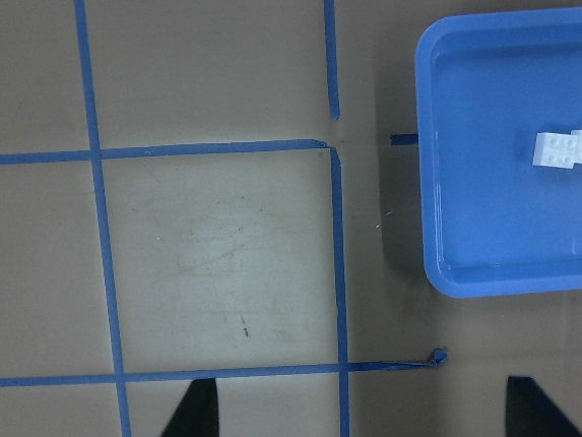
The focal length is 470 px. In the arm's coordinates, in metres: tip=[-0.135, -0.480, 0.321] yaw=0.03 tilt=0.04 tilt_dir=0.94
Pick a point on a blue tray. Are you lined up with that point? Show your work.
Blue tray: at (513, 226)
Going straight down, the gripper lands at: (334, 242)
Error right in the image ≈ 0.184 m
Error up in the image ≈ 0.013 m
Image right, in the arm's axes = (cos(yaw), sin(yaw)) = (cos(0.03), sin(0.03)) = (1.000, 0.030)
Image up, in the arm's axes = (-sin(yaw), cos(yaw)) = (-0.030, 1.000)
Move = error right × image right + error up × image up = 0.184 × (1.000, 0.030) + 0.013 × (-0.030, 1.000) = (0.184, 0.019) m
New position = tip + move = (-0.135, -0.480) + (0.184, 0.019) = (0.049, -0.461) m
Distance to move = √(0.184² + 0.019²) = 0.185 m
Lined up (within 0.02 m)? 0.185 ≥ 0.02, so no
